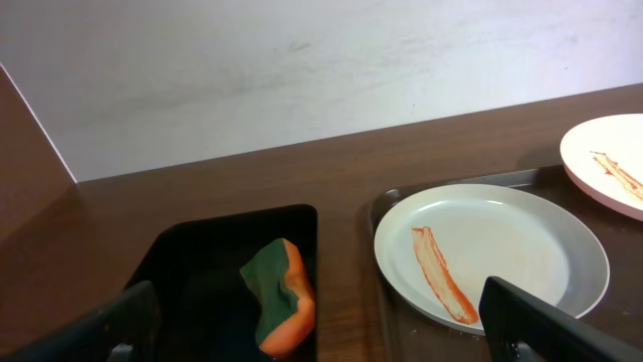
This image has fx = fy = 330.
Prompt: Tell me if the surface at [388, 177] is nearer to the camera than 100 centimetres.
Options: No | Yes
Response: Yes

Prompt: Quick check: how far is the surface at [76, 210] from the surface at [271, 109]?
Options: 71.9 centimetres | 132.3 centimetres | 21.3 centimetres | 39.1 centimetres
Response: 39.1 centimetres

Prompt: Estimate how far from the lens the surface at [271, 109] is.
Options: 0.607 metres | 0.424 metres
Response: 0.607 metres

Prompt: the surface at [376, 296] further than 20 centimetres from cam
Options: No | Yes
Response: Yes

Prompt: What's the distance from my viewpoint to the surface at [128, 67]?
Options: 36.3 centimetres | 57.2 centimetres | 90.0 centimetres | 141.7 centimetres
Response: 57.2 centimetres

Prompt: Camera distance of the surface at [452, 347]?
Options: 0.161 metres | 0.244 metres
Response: 0.244 metres

